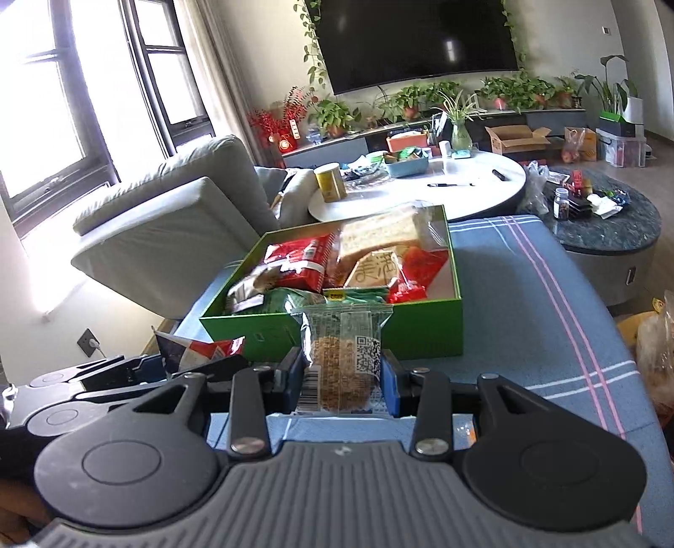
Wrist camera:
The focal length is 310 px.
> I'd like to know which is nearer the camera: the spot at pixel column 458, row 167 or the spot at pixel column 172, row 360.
the spot at pixel column 172, row 360
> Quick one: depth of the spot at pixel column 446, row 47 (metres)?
1.786 m
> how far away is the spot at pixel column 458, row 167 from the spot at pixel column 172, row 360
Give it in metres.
1.054 m
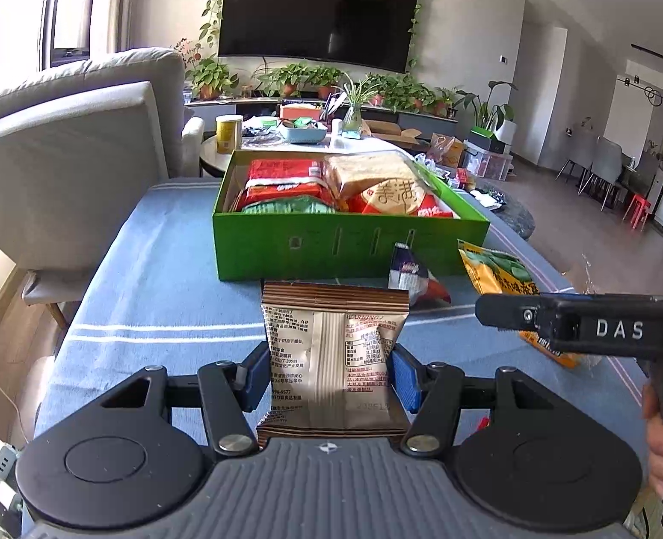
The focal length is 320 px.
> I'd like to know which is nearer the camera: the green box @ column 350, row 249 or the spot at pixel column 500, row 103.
the green box @ column 350, row 249
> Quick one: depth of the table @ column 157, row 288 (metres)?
0.259 m
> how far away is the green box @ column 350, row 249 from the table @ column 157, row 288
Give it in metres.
0.179 m
